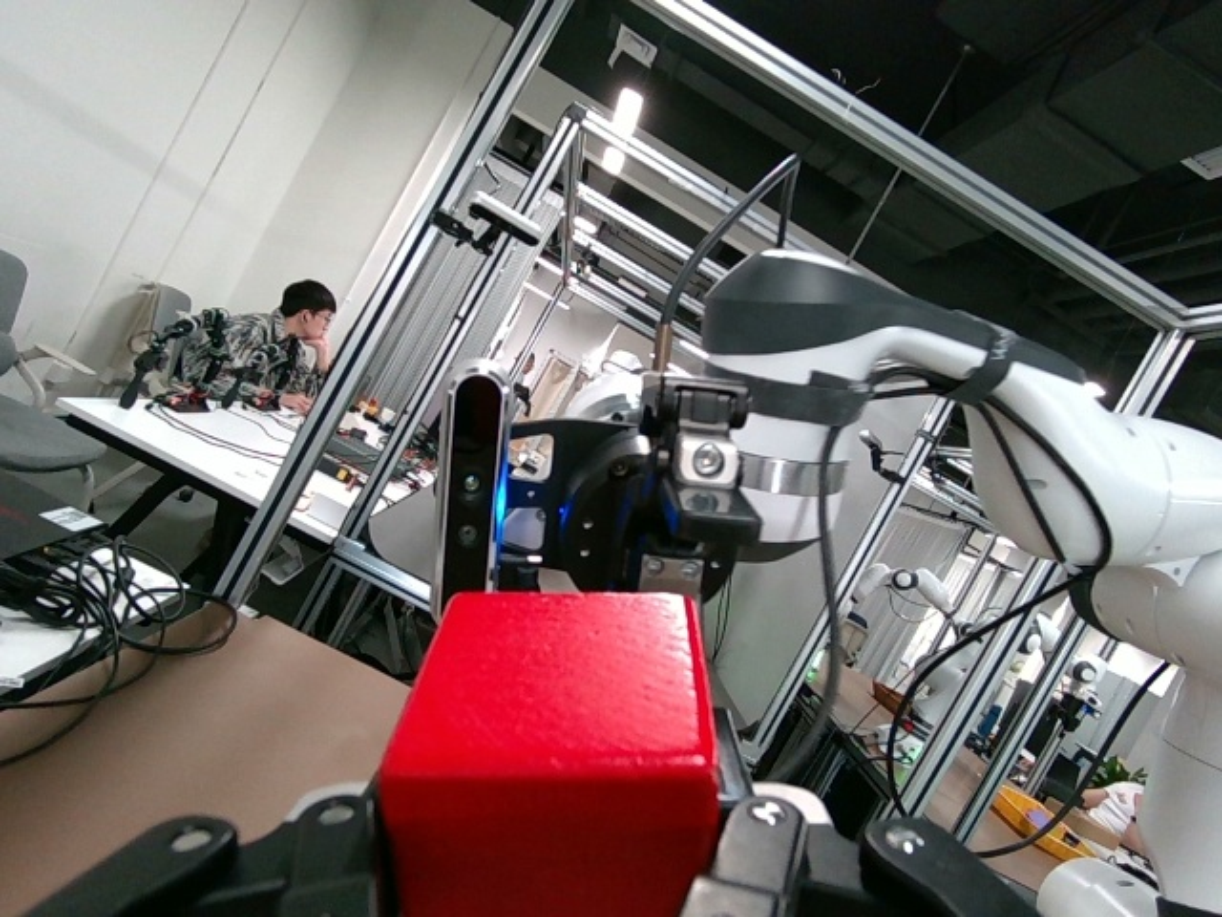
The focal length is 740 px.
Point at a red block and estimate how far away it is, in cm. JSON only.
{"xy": [548, 778], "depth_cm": 9.8}
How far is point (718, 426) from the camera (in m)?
0.28
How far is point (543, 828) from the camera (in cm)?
9.9
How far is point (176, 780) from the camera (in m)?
0.75
